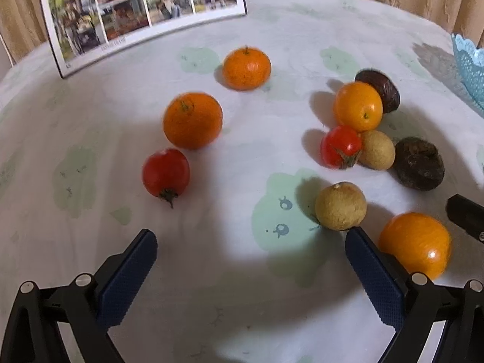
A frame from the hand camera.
**Using depth, how far is the cherry tomato at x=341, y=146 from the lone tomato at x=165, y=173? Round it.**
Approx. 10 centimetres

**Measure the width of the lone tomato at x=165, y=173 from the image. Round it.**
Approx. 3 centimetres

